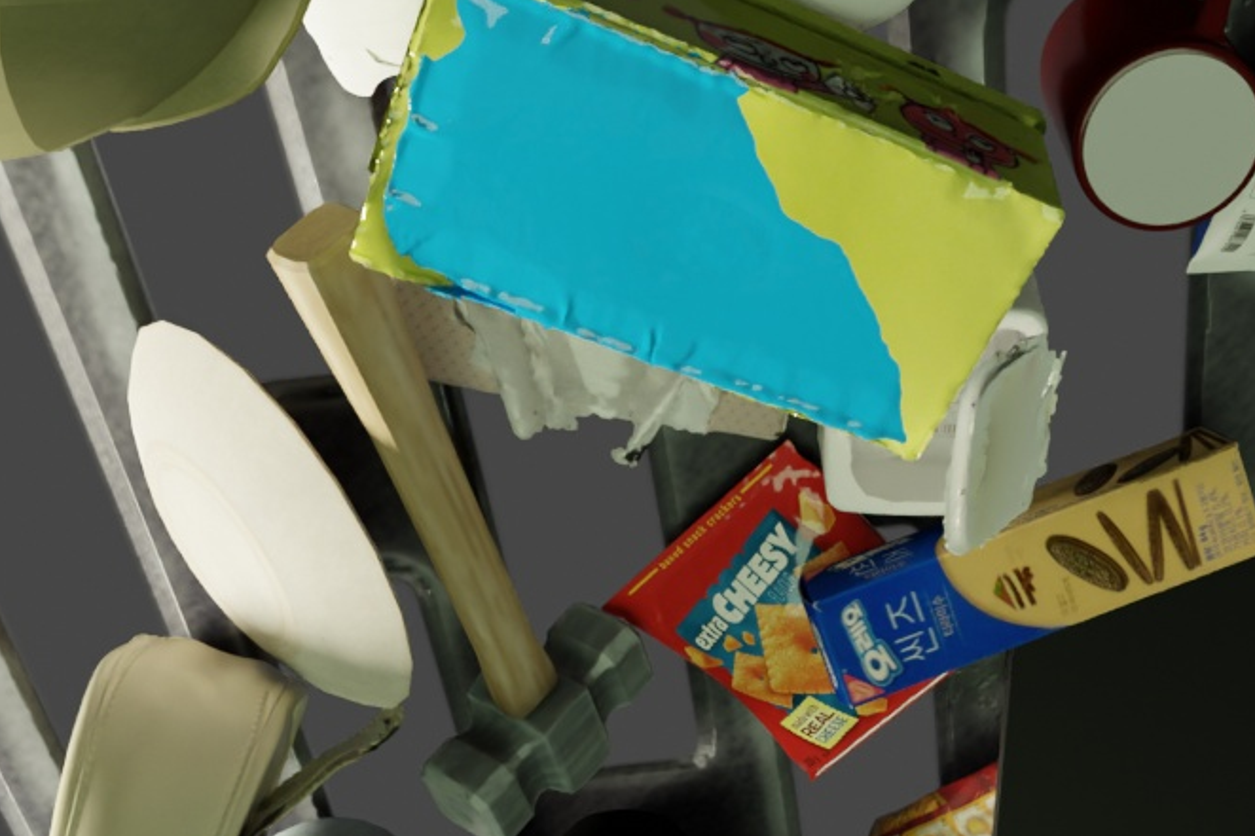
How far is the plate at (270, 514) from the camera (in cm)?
73.7
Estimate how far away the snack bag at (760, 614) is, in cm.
84.8
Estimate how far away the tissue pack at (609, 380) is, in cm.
73.5
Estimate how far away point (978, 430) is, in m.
0.685
